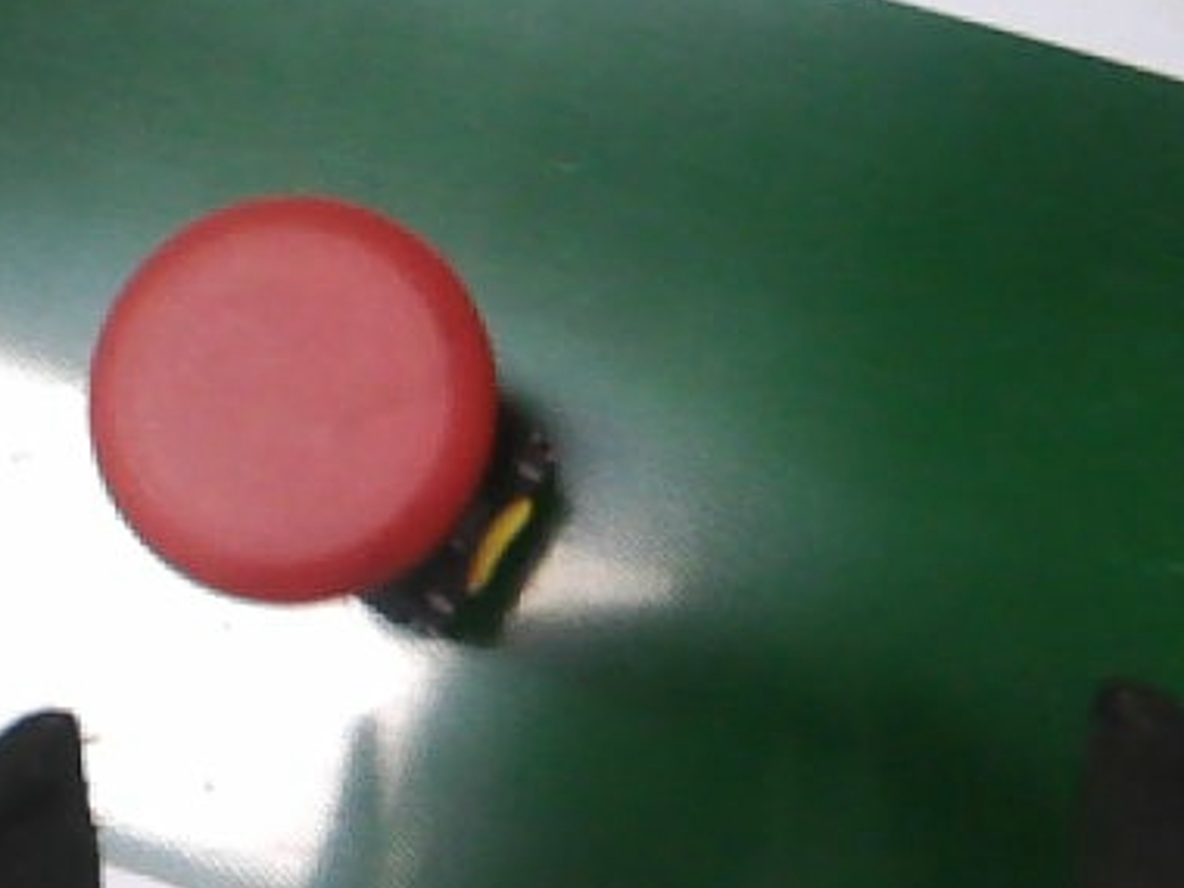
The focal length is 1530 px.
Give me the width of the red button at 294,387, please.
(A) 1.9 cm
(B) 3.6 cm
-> B
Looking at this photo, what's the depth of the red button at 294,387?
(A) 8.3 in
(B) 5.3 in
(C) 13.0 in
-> B
